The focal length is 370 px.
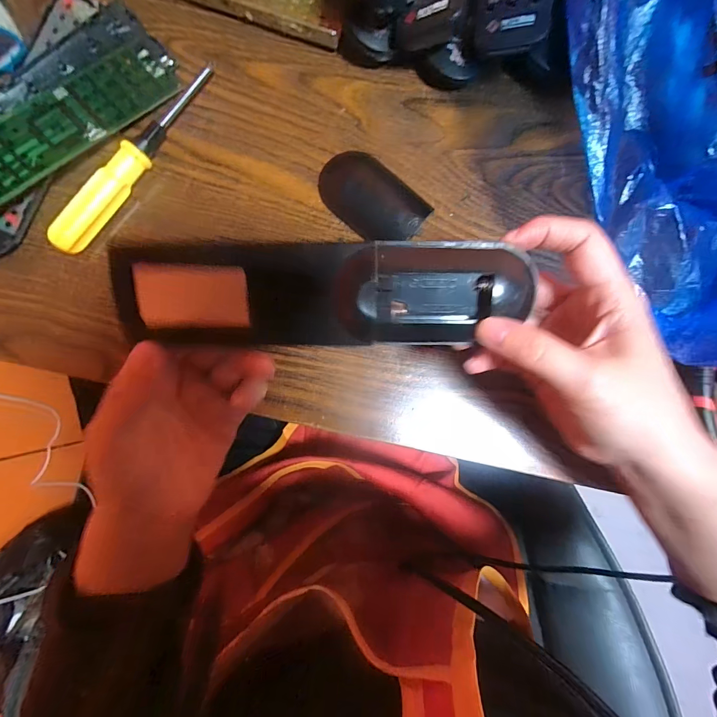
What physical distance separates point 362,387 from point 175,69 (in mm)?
256

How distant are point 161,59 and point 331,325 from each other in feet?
0.767

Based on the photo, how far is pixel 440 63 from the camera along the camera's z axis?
10.04 inches

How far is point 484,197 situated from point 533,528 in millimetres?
395

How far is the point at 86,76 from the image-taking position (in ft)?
0.769

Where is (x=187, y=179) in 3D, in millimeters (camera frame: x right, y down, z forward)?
(-119, -124, 254)

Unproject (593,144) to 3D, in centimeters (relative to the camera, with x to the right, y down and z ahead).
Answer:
(12.2, -11.2, 19.1)

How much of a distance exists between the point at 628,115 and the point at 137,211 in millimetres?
318

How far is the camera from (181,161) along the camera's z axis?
25.3 cm

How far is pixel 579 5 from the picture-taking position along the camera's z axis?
0.174 metres

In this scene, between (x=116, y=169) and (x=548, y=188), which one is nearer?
(x=116, y=169)

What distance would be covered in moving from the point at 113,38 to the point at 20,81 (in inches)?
2.45

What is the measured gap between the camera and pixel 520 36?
0.229m

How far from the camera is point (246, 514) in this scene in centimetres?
38.7

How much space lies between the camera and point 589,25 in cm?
17.5

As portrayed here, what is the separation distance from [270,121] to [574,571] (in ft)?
1.774

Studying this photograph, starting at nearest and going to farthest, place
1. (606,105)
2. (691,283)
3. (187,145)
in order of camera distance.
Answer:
(606,105) < (691,283) < (187,145)

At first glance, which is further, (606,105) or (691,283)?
(691,283)

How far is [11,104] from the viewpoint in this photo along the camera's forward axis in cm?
22.1

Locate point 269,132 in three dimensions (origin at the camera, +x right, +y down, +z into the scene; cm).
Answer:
(-6.3, -16.1, 25.9)

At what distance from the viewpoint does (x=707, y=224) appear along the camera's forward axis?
0.710 ft

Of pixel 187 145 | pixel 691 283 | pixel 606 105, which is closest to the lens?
pixel 606 105

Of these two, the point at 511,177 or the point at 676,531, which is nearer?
the point at 676,531
